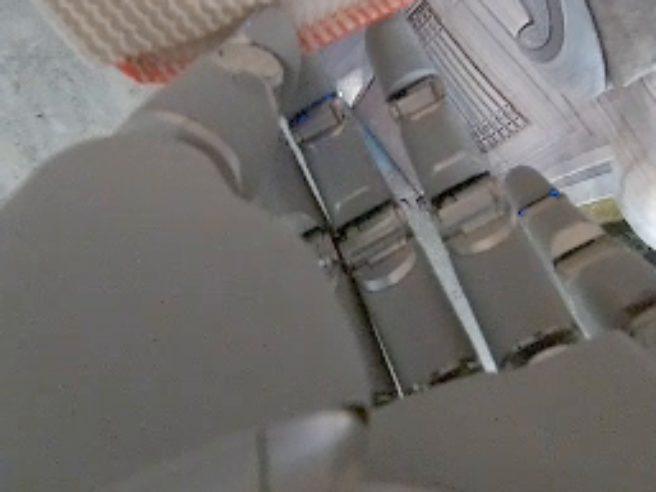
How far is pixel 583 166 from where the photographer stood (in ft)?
2.189

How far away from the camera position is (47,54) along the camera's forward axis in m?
0.703

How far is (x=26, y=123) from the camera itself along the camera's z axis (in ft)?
2.216

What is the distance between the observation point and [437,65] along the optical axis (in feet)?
2.322

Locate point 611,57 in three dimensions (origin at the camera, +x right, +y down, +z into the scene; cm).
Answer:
(28.6, -17.5, 55.6)

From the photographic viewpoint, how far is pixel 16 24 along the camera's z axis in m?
0.693

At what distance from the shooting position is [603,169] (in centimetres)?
64.9

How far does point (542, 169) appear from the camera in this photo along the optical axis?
28.11 inches

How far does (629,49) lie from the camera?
534 mm

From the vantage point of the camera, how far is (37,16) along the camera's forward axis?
706 millimetres
